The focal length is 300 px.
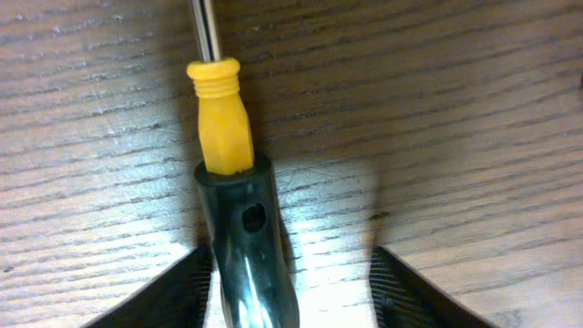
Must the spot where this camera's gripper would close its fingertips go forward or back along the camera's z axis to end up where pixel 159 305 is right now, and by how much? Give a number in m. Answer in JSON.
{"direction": "back", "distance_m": 0.033}

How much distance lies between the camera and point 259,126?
0.249ft

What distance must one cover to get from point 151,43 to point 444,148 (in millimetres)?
79

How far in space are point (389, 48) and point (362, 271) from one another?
0.073 metres

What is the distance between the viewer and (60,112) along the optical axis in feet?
0.237

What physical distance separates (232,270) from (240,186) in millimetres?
24

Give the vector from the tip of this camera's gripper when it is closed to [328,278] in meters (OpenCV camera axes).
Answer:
(0.014, 0.006, 0.009)

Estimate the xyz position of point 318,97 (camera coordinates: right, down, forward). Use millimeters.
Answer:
(7, -16, 73)

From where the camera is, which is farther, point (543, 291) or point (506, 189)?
point (543, 291)

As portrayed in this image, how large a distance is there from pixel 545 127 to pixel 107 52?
11.2 cm

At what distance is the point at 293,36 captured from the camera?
66 mm

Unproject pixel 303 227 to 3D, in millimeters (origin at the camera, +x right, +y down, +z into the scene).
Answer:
(5, 20, 93)

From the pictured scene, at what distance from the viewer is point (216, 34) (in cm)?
6.3

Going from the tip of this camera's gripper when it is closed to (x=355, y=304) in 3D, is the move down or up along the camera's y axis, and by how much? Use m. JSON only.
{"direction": "down", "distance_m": 0.019}

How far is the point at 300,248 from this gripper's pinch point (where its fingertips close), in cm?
0.8

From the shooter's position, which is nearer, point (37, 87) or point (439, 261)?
point (37, 87)

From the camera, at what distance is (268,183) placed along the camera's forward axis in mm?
71

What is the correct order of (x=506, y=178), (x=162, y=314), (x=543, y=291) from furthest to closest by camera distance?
(x=543, y=291) > (x=506, y=178) > (x=162, y=314)

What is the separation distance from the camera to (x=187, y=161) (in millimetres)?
80

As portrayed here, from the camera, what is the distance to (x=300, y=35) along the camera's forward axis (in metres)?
0.066

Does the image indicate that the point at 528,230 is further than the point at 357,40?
Yes

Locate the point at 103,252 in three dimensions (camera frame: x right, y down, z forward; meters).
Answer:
(-0.060, 0.029, 0.094)

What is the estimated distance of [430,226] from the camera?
9.5 cm

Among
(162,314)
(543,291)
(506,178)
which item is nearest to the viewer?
(162,314)

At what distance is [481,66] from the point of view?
0.233ft

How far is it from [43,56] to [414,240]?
114 mm

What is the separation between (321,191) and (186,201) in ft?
0.129
